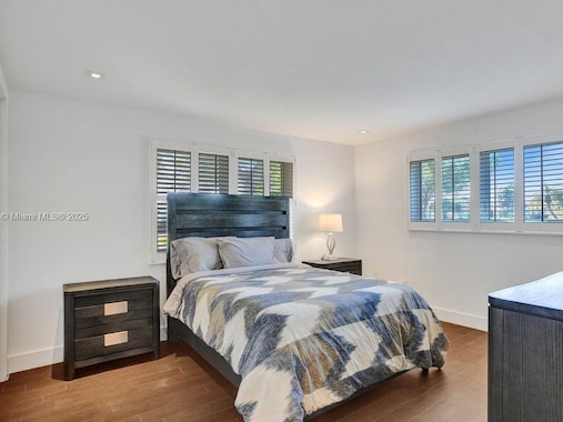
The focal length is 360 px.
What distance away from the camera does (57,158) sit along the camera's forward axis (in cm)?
345

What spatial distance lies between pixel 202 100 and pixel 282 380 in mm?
2635

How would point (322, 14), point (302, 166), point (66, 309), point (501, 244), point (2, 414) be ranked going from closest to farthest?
point (322, 14), point (2, 414), point (66, 309), point (501, 244), point (302, 166)

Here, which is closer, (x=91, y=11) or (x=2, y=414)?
(x=91, y=11)

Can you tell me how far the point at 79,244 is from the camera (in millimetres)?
3526

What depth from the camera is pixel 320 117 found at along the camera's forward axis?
4019mm

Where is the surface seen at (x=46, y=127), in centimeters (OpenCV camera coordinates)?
(-211, -75, 342)

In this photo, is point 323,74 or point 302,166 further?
point 302,166

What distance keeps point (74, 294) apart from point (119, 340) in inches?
21.5

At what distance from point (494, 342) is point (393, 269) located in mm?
4249

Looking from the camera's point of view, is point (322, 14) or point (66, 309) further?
point (66, 309)

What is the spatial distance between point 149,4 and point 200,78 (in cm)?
98

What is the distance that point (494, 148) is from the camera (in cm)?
379

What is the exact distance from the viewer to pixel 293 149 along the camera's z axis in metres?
4.94

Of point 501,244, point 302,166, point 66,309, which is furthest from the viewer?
point 302,166

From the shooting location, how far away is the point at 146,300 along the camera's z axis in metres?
3.37

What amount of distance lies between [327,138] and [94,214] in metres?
3.02

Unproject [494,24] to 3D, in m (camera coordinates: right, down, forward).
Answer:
(1.27, -1.10, 2.08)

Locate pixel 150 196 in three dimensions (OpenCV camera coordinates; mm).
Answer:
(-1352, -153, 3853)

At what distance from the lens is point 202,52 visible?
254 centimetres

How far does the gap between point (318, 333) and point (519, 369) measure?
1.51 meters

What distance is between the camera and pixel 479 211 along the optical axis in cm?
394

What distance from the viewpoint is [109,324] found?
3191 millimetres
